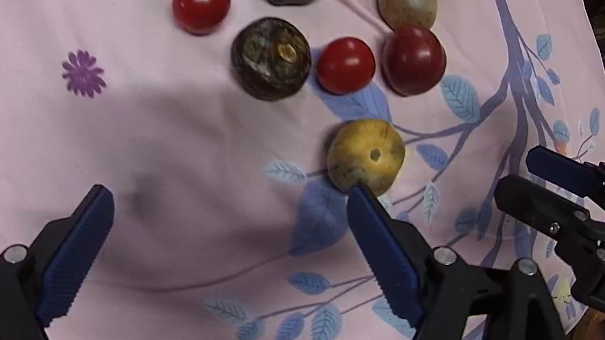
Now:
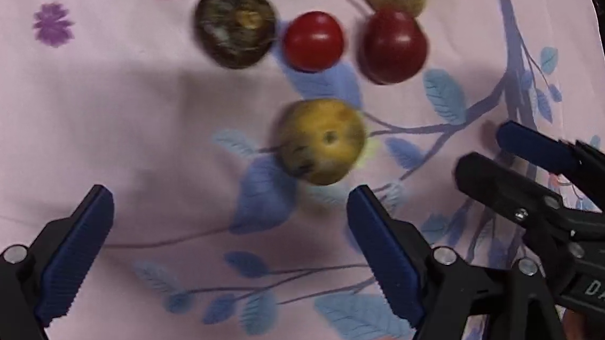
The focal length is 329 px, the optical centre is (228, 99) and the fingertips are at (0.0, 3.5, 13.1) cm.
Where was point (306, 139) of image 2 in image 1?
[354, 160]
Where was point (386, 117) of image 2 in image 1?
[413, 126]
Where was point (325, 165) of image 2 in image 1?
[373, 180]
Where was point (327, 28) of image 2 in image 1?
[358, 53]
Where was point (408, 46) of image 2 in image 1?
[430, 60]
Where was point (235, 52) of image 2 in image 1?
[278, 85]
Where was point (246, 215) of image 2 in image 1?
[305, 237]
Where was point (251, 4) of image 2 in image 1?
[286, 36]
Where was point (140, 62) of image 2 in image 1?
[183, 103]
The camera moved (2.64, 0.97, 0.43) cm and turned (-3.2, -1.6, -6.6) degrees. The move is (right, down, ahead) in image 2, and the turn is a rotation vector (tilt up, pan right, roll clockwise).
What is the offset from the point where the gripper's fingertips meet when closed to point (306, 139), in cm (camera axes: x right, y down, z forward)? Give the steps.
In image 1: (354, 160)
Lens distortion: too large to triangulate
Estimated depth ≈ 14.0 cm
Right of the camera = (x − centre x) × depth / focal length = (306 − 228) × 14.0 / 329 = 3.3 cm
Down from the camera = (y − centre y) × depth / focal length = (139 − 99) × 14.0 / 329 = 1.7 cm
Offset = (right, down, depth) − fingertips = (3.3, 1.7, 14.0) − (0.0, 3.5, 13.1) = (3.3, -1.8, 0.9) cm
Would closing now pinch that exact spot? maybe
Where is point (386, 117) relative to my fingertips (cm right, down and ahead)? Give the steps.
In image 1: (413, 126)
Lens distortion: too large to triangulate
Estimated depth ≈ 17.2 cm
Right of the camera ≈ 9.0 cm
Down from the camera ≈ 1.0 cm
Offset = (right, down, depth) − fingertips = (9.0, 1.0, 17.2) − (0.0, 3.5, 13.1) = (9.0, -2.5, 4.1) cm
Would closing now pinch that exact spot? no
